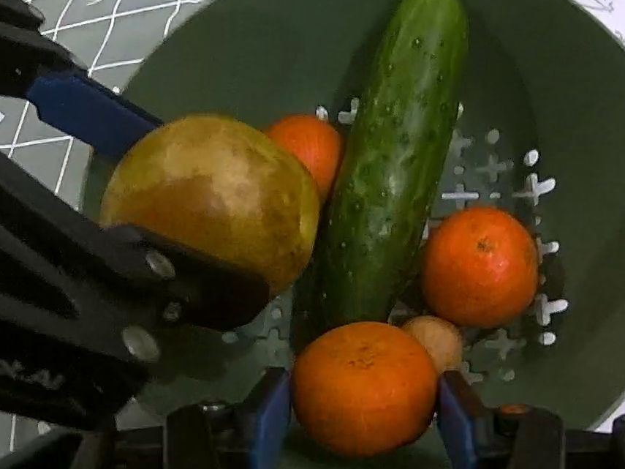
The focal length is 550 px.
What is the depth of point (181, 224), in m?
0.14
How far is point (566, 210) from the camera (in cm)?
21.2
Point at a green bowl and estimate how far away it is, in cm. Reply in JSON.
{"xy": [558, 102], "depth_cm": 20.2}
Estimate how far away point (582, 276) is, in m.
0.20
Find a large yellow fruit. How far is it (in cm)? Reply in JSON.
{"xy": [209, 184], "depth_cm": 13.7}
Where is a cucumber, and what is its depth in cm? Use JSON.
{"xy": [403, 124], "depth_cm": 19.0}
